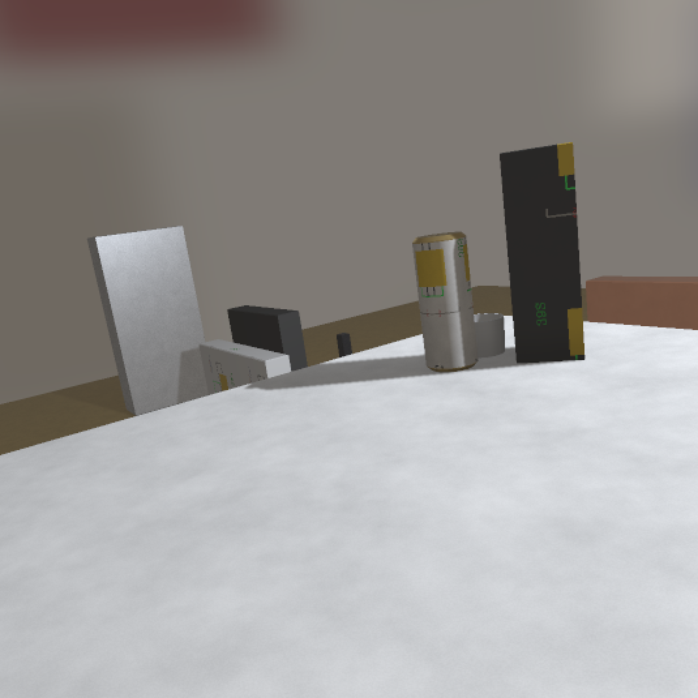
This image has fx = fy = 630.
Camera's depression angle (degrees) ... 12
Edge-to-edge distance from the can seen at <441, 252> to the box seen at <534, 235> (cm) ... 3.8
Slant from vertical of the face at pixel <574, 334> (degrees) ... 0
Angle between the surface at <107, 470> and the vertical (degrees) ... 90
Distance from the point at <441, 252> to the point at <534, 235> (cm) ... 8.7
